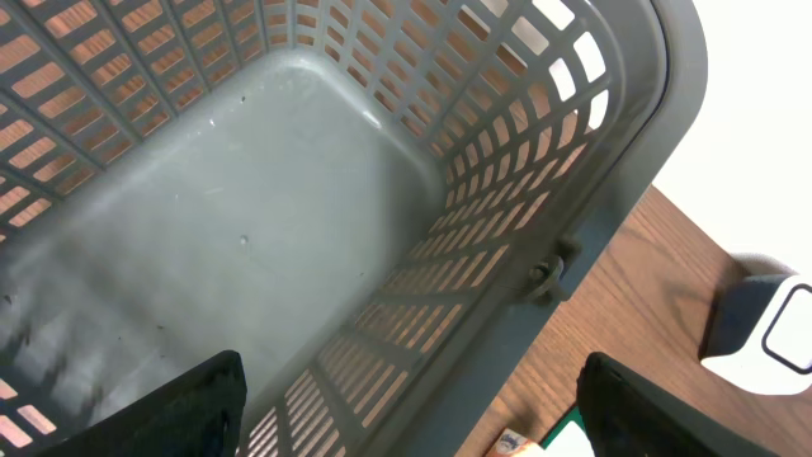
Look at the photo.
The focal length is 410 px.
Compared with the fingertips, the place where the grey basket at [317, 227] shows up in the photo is higher.
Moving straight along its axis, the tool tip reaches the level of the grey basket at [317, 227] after 0.270 m.
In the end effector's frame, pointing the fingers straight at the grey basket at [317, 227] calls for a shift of 0.084 m left and 0.093 m down.
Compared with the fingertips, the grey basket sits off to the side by 0.084 m left.
